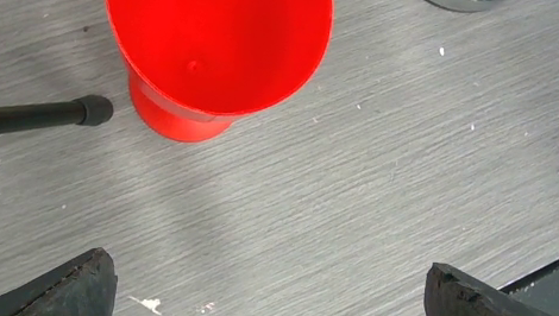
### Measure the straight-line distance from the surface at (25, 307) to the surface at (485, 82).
38.0 cm.

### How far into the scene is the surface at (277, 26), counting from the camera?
22.9 cm.

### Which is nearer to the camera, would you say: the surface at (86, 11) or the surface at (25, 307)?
The surface at (25, 307).

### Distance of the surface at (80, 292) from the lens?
11.7 cm.

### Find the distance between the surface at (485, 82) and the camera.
40.3 cm.

